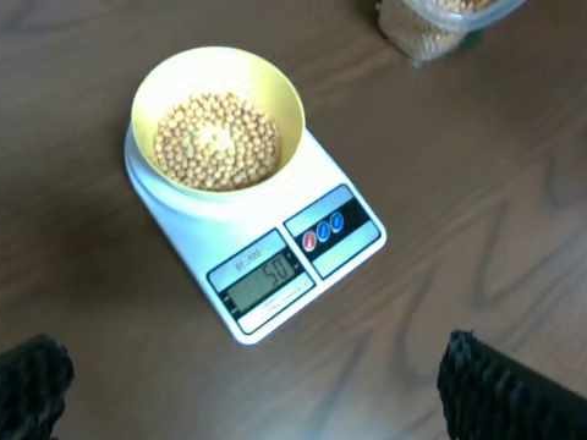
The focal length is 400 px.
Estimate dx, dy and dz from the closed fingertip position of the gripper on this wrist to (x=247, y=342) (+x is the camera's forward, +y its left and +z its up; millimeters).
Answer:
(191, 24, -55)

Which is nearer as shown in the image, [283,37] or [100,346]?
[100,346]

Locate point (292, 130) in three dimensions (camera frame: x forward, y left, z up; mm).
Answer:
(295, 1, 66)

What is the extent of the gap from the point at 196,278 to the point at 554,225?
33.9 cm

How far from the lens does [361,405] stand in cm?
30.0

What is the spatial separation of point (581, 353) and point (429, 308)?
0.14 meters

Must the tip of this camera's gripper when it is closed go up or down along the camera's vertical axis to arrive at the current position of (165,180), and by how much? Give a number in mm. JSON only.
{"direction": "up", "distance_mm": 61}

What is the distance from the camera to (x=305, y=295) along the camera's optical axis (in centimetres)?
30.6

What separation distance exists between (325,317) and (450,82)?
29.4cm

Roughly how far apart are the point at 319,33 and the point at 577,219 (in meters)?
0.32

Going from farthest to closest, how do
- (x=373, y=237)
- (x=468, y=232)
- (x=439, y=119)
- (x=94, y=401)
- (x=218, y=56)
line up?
(x=439, y=119), (x=468, y=232), (x=373, y=237), (x=218, y=56), (x=94, y=401)

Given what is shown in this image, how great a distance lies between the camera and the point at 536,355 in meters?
0.34

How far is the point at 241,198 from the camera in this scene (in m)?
0.27

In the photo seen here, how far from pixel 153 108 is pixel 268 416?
0.785ft

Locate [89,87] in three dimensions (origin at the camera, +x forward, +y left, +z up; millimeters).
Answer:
(353, 190, 124)

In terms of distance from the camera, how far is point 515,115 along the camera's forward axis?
44.2 centimetres

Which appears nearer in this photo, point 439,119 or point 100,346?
point 100,346

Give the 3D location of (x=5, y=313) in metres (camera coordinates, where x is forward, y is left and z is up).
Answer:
(0.270, 0.210, -0.068)

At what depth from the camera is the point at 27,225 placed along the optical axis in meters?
0.30

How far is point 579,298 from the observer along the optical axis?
374 mm

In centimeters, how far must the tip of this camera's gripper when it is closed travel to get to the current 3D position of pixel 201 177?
21.2

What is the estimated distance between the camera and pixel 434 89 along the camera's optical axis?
0.43 metres

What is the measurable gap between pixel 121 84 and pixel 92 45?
57mm

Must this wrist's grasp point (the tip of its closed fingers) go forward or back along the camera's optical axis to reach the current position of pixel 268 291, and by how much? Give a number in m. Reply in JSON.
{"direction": "forward", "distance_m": 0.205}

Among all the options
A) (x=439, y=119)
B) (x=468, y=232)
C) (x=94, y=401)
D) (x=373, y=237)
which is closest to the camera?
(x=94, y=401)

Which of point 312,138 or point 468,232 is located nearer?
point 312,138

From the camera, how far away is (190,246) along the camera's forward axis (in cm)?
29.4
